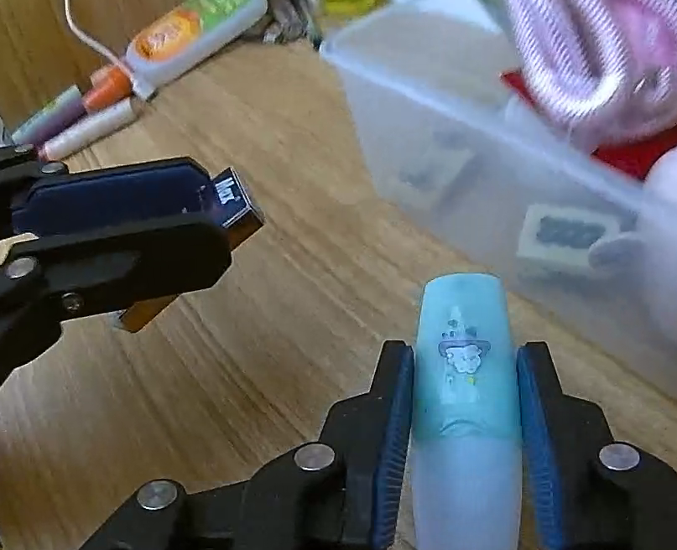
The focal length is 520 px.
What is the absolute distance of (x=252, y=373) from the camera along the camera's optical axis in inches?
7.21

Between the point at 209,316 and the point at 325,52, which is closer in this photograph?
the point at 325,52

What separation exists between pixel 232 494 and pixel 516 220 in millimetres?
106

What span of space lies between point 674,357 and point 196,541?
0.127m

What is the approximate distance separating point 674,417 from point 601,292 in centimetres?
5.2

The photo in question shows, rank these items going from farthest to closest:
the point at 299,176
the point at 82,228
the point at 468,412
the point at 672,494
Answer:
the point at 299,176, the point at 82,228, the point at 468,412, the point at 672,494

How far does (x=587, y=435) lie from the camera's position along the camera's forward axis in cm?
8.2

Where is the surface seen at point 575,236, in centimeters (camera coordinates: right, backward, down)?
(6.0, -12.3, -0.9)

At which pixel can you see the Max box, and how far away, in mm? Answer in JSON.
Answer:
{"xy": [234, 195], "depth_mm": 130}

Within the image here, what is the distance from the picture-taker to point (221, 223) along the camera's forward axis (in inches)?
4.89

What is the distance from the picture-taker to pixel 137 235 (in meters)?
0.110

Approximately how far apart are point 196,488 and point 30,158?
120mm

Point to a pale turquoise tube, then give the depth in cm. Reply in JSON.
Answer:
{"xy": [465, 413], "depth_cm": 10.7}

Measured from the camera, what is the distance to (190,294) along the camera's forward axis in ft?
0.697

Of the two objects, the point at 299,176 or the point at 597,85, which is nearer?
the point at 597,85

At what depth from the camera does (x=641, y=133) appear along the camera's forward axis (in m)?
0.147

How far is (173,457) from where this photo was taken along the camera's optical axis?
17.0 cm

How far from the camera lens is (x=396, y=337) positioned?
17.7 centimetres

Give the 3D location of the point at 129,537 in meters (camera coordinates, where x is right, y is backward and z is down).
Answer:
(-0.034, -0.067, 0.040)
